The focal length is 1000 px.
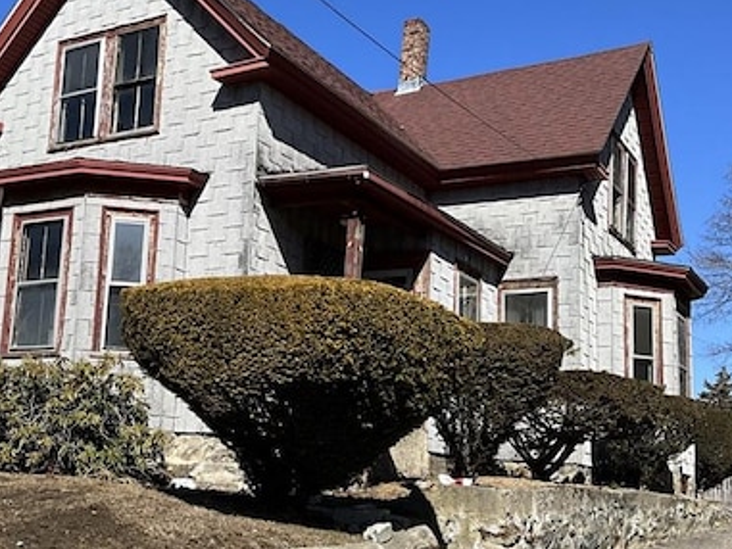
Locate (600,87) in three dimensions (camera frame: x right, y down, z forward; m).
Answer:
(4.44, -3.56, 19.53)

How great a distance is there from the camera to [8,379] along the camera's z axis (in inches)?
405

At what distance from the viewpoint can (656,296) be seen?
18.4m

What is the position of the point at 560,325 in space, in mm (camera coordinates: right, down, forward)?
(3179, 842, 16730)

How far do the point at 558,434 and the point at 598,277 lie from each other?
221 inches

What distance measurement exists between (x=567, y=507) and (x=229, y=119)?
6.33 m

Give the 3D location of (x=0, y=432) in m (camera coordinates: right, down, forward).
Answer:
(-3.79, 1.64, 10.16)

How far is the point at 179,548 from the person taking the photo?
6.40 metres

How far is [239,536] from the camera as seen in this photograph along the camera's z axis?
22.8 feet

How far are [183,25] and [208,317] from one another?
23.8ft

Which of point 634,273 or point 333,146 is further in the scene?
point 634,273

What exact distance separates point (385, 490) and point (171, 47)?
677 cm

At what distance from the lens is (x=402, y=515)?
869 centimetres

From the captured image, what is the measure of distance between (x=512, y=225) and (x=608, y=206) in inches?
102

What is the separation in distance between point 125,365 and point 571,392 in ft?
18.5

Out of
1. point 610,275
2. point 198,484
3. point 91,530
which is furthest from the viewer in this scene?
point 610,275

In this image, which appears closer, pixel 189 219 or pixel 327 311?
pixel 327 311

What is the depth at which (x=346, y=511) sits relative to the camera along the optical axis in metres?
8.41

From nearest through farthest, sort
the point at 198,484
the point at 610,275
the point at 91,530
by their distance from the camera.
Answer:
the point at 91,530 < the point at 198,484 < the point at 610,275

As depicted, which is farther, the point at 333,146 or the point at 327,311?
the point at 333,146

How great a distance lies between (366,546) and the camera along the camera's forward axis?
24.1 feet

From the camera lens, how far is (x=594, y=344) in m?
17.7

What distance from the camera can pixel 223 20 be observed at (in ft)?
42.7
